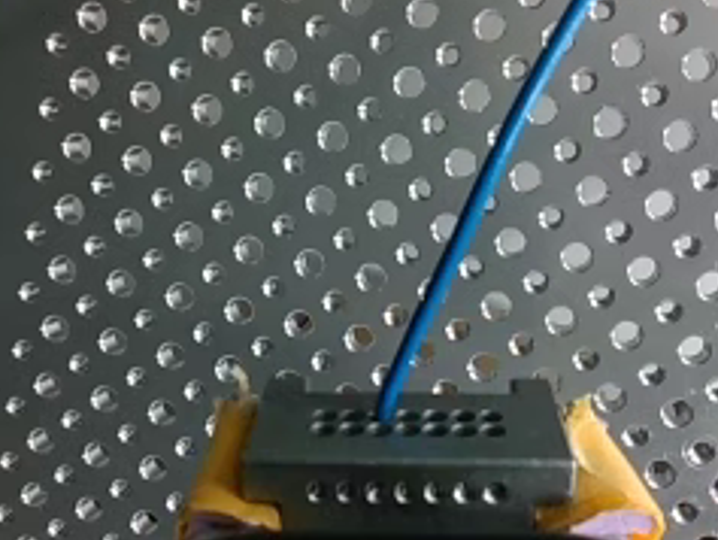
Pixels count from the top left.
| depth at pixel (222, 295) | 294 millimeters |
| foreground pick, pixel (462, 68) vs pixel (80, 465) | pixel (462, 68) |
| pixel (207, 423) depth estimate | 303 millimeters |
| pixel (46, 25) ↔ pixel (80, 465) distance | 144 millimeters |
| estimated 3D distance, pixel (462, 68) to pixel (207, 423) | 140 millimeters |
